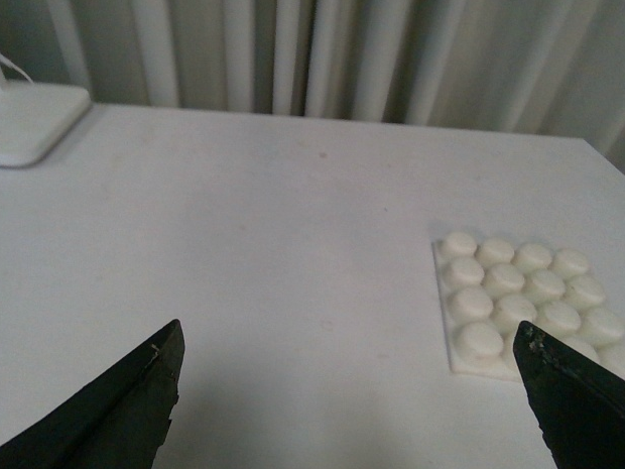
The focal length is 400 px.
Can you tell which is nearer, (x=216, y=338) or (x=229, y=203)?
(x=216, y=338)

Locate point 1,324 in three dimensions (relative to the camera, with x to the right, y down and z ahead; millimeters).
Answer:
(-207, 60, 261)

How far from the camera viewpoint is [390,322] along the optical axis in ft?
0.995

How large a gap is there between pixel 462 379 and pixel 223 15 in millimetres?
500

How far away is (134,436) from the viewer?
7.6 centimetres

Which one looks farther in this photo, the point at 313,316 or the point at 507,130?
the point at 507,130

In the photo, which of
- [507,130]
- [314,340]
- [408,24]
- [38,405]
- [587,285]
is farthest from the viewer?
[507,130]

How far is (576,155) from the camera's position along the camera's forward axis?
0.569m

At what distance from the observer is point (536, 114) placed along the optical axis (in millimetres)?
630

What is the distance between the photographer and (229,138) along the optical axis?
0.492 metres

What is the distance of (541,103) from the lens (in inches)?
24.31

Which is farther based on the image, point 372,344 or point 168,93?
point 168,93

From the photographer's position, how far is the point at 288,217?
15.23 inches

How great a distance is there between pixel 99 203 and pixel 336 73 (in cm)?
35.0

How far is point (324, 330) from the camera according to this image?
290mm

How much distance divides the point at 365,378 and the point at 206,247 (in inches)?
6.69

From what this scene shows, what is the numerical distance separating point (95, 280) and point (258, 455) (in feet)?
0.587

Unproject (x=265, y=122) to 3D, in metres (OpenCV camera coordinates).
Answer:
(-0.063, -0.150, 0.539)

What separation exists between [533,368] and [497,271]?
27.9 centimetres

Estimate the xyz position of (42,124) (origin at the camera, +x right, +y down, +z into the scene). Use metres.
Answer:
(-0.294, -0.120, 0.433)

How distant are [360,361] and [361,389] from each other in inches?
0.83

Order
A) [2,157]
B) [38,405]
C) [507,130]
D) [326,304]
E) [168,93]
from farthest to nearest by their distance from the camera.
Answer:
[507,130], [168,93], [2,157], [326,304], [38,405]

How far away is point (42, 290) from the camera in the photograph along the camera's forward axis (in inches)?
11.24
